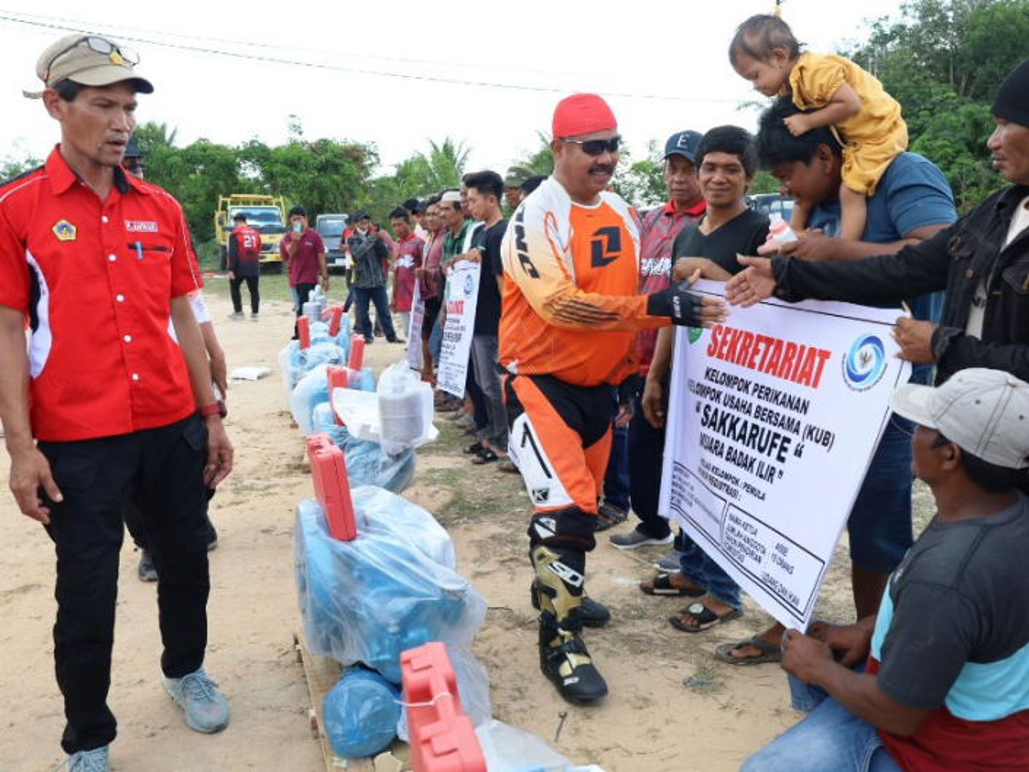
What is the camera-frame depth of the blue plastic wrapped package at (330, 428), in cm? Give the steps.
Edges: (316, 405), (347, 451)
True size parallel to the image plane ~ 36.0 cm
Size in the image = sqrt((347 - 316)**2 + (451 - 405)**2) = 55 px
Focal length ~ 790 px
Distance = focal length * true size / size in the image = 790 * 36.0 / 55 = 517.1 cm
